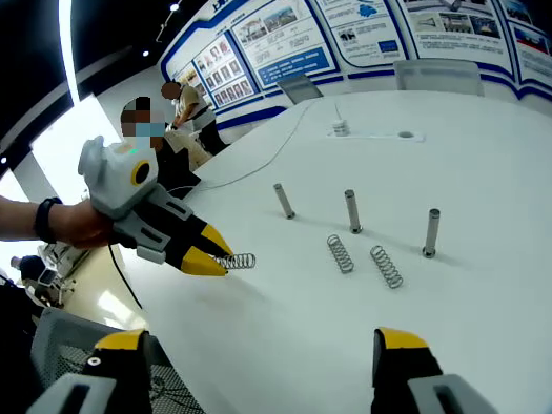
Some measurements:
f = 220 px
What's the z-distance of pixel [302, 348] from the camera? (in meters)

Depth: 0.174m.

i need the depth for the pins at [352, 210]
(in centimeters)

The camera is 25.1cm from the pins at [352, 210].

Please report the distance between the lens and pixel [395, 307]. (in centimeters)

17.1cm or so.

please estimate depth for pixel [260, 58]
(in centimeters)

That's 237.3cm.

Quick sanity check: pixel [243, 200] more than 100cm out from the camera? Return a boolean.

False

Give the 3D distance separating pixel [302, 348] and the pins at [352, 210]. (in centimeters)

About 16.2cm.

